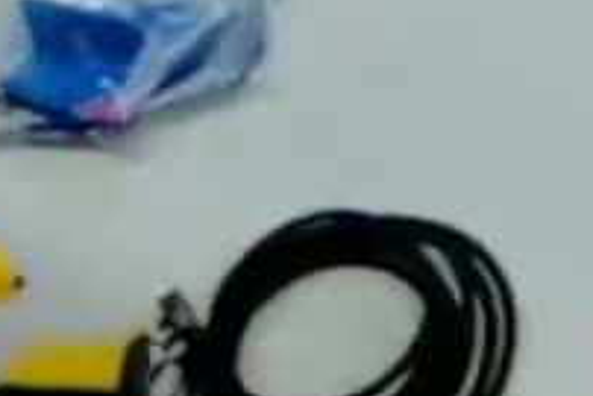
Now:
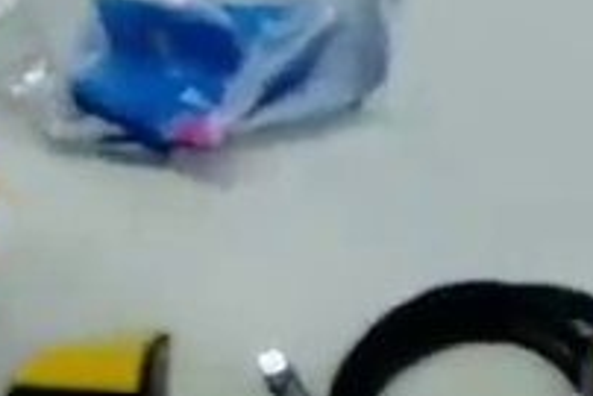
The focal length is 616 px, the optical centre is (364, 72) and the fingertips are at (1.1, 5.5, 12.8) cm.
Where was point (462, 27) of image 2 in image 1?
[339, 14]
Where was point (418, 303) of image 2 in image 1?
[285, 231]
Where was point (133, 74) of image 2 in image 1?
[55, 69]
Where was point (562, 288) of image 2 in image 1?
[411, 216]
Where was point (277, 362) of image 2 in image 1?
[168, 287]
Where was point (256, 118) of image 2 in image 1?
[159, 99]
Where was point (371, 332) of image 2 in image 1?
[245, 259]
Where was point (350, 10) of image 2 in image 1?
[241, 5]
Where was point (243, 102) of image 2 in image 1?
[146, 84]
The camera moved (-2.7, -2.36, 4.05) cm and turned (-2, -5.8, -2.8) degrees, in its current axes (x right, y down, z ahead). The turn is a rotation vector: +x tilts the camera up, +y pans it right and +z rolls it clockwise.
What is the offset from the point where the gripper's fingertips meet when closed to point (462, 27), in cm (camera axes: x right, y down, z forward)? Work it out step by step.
Same point in image 1: (339, 14)
Lens distortion: small
Without the rotation = (339, 14) rotated by (2, 5.8, 2.8) degrees = (405, -8)
Parallax in x = 405 - 462 = -57 px
Pixels from centre = 405 - 364 = 41 px
Depth = (focal length · move right - pixels from centre · move ahead) / parallax = (616 · (-2.7) - 41 · 4.05) / (-57) = (-1663.2 - 166.05) / (-57) = -1829.25 / (-57) = 32.1 cm
Right of the camera = (x - centre x) · depth / focal length = (462 - 364) · 32.1 / 616 = 5.1 cm
Down from the camera = (y - centre y) · depth / focal length = (27 - 72) · 32.1 / 616 = -2.3 cm
From the fingertips = (right, down, depth) - fingertips = (5.1, -2.3, 32.1) - (1.1, 5.5, 12.8) = (4.0, -7.8, 19.3) cm
Would the fingertips close on that exact spot? no
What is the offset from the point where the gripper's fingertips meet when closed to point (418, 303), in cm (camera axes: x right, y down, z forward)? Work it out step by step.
Same point in image 1: (285, 231)
Lens distortion: too large to triangulate
Estimated depth ≈ 19.5 cm
Right of the camera ≈ 1.8 cm
Down from the camera ≈ 7.7 cm
From the fingertips = (right, down, depth) - fingertips = (1.8, 7.7, 19.5) - (1.1, 5.5, 12.8) = (0.7, 2.2, 6.7) cm
Would the fingertips close on that exact spot? no
